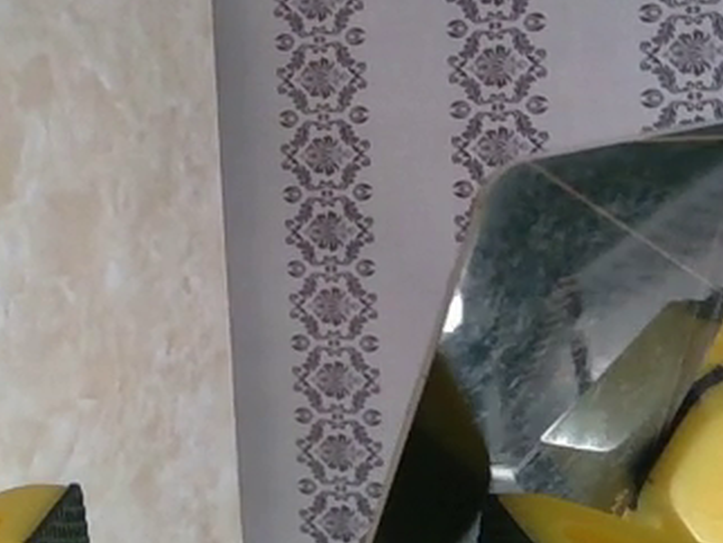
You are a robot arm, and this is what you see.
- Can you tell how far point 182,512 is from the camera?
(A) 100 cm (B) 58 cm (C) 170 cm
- B
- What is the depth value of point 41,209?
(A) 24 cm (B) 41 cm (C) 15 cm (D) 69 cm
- B
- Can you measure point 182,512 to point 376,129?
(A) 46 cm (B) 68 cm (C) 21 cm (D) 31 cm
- D
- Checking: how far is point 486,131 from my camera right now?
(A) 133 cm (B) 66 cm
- B
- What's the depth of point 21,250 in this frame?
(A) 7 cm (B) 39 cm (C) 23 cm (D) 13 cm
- B
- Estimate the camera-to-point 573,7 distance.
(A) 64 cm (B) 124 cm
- A
